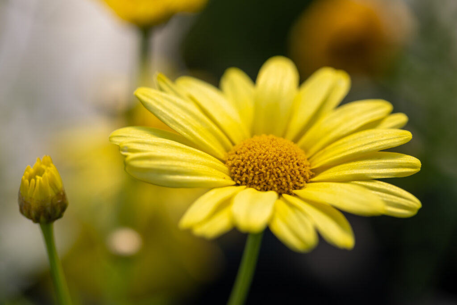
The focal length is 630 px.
[request] I need the length of the yellow flower bud at pixel (42,192).
[reply] 11 millimetres
[request] I need the length of the yellow daisy flower at pixel (272,154).
Options: 53 millimetres | 19 millimetres | 32 millimetres
[reply] 53 millimetres
[request] I need the length of the pollen disc floret at pixel (268,165).
[reply] 15 millimetres
